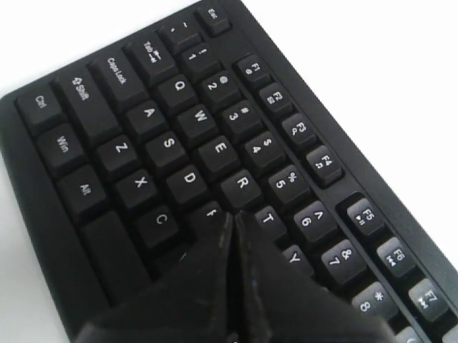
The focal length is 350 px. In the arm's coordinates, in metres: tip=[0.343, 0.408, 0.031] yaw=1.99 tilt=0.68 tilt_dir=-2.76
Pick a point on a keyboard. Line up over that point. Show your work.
Keyboard: pixel (188, 121)
Where the gripper would land: (229, 259)
Offset right in the image ≈ -0.019 m
Offset up in the image ≈ 0.060 m
Image right, in the arm's axes = (cos(yaw), sin(yaw)) = (cos(1.99), sin(1.99)) = (-0.407, 0.913)
Image up, in the arm's axes = (-sin(yaw), cos(yaw)) = (-0.913, -0.407)
Move = offset right × image right + offset up × image up = -0.019 × (-0.407, 0.913) + 0.060 × (-0.913, -0.407) = (-0.047, -0.042) m
Goal = tip + move = (0.343, 0.408) + (-0.047, -0.042) = (0.296, 0.366) m
Length of the move = √((-0.047)² + (-0.042)²) = 0.063 m
Already lined up (within 0.02 m)? 0.063 ≥ 0.02, so no
